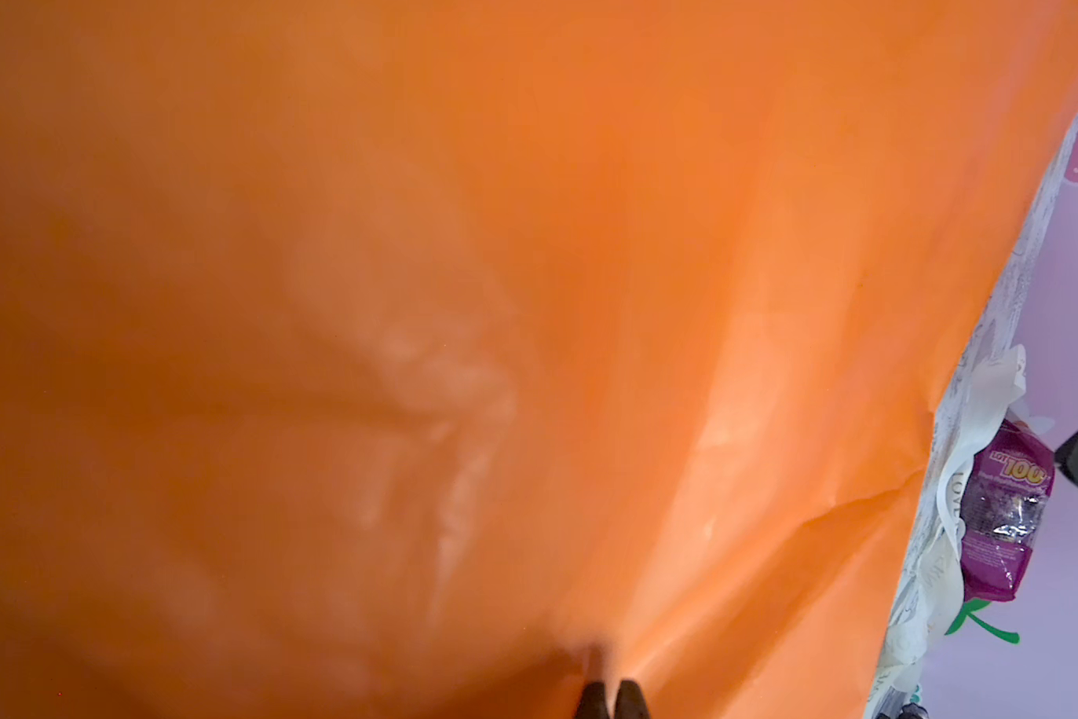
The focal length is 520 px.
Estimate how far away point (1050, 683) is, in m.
0.584
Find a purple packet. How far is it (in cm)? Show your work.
Pixel: (1007, 489)
Edges: (973, 598), (1026, 432)
Size in pixels = √((1026 - 973)² + (598 - 432)²) = 174 px
True size ≈ 16.2 cm
Depth = focal length · true size / size in pixels = 520 · 16.2 / 174 = 48.4 cm
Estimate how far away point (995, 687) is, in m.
0.617
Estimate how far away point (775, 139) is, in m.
0.066
